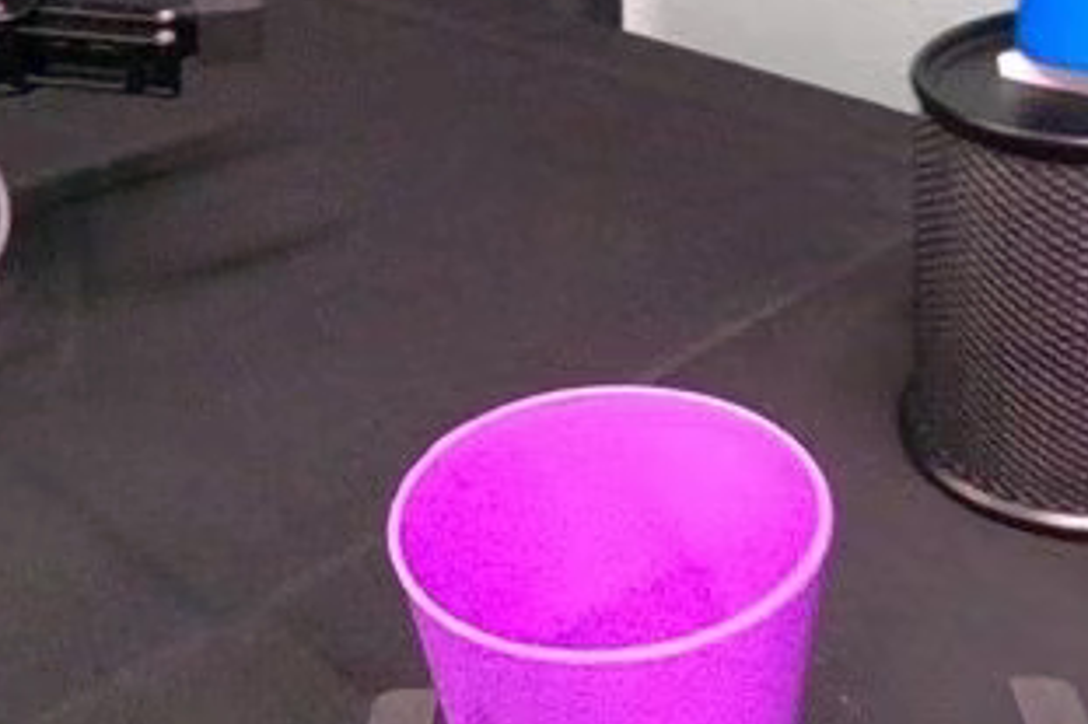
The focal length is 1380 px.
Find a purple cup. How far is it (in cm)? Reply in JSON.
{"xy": [610, 543], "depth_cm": 23.2}
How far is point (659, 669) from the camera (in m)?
0.169
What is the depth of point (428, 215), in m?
0.488
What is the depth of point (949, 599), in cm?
29.7
